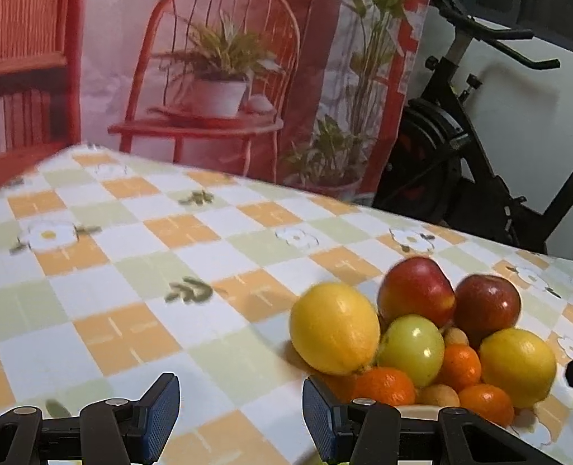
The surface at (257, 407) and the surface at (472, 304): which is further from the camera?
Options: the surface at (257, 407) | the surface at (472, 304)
the surface at (472, 304)

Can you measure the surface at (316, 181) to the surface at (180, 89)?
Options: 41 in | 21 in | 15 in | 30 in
21 in

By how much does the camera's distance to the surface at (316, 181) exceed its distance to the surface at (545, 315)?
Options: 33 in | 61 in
33 in

